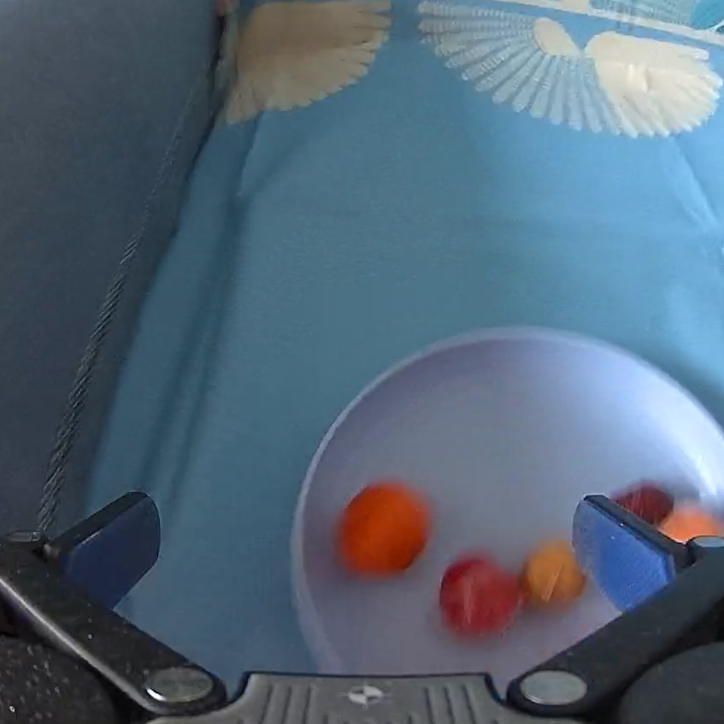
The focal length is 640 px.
Locate the pale lilac plate and estimate the distance from the camera (mm). Write "n/a" for anything that's not in the picture. -> (526,391), 281 millimetres
How far does the small yellow-orange fruit near (552,573) lie from the point of view of this shot? Write "n/a" for anything that's not in the picture. -> 223 millimetres.
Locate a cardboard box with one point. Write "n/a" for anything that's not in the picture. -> n/a
Find the patterned cloth and give the pixel. Write "n/a" for anything that's not in the picture. -> (561,186)
How much distance separates the camera from the orange mandarin near (383,530)? Write "n/a" for anything that's not in the picture. -> 229 millimetres.
